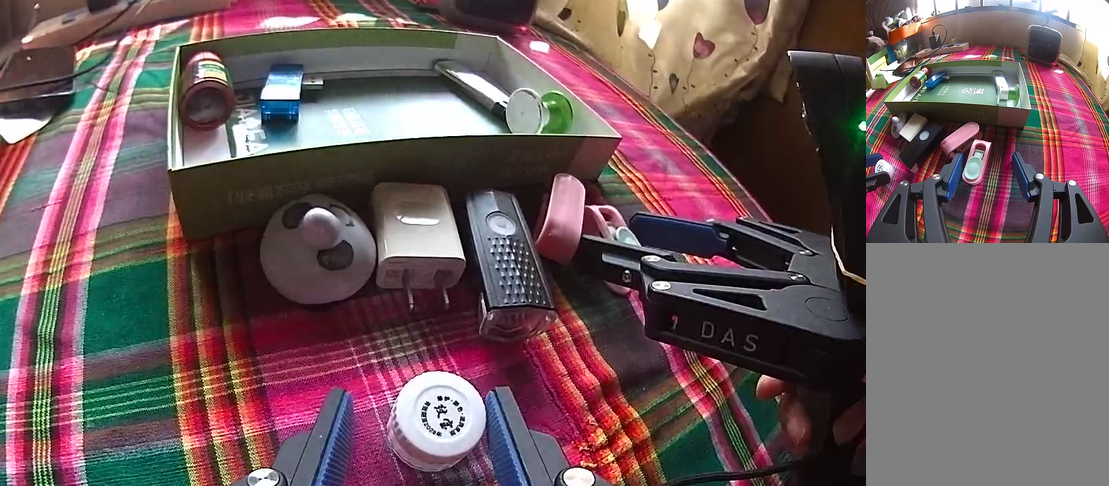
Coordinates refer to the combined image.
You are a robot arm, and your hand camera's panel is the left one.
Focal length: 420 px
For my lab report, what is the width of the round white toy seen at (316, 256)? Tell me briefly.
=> Close to 4.1 centimeters.
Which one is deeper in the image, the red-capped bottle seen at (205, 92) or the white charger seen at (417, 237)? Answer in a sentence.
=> I'd go with the red-capped bottle.
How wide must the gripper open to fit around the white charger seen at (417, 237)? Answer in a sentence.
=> It's about 3.1 centimeters across.
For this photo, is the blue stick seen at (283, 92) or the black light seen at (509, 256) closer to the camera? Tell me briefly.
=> Looks like the black light.
